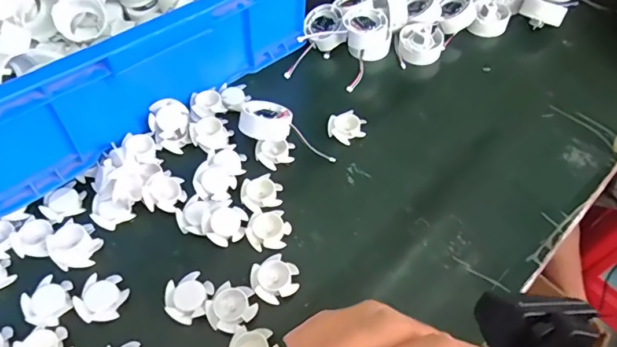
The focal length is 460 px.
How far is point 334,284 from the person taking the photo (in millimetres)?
400

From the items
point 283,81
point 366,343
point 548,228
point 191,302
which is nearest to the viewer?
point 366,343

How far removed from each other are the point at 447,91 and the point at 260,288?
0.328m

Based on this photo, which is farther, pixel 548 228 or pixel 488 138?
pixel 488 138

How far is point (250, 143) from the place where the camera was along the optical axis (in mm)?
483

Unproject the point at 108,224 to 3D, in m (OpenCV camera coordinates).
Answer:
(-0.190, 0.049, 0.433)

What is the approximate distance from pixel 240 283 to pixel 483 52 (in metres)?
0.425

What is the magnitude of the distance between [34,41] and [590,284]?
1.102 meters

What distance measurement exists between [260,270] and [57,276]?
0.177m

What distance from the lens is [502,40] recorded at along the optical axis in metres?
0.598

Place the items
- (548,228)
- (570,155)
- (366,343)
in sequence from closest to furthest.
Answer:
(366,343) → (548,228) → (570,155)

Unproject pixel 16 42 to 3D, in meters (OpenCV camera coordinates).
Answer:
(-0.297, -0.133, 0.464)

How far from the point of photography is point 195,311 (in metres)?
0.375

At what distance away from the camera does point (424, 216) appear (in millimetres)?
435

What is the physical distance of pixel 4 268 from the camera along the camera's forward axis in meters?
0.403

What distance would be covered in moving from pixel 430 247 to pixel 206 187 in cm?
22.0

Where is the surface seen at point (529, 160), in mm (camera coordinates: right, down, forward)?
(234, -14, 482)

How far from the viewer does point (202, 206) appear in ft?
1.420

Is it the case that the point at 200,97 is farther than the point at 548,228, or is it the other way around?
the point at 200,97

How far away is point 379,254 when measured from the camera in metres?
0.414

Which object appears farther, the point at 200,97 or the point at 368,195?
the point at 200,97

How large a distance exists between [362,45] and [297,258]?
0.898 ft

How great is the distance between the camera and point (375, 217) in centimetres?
43.7
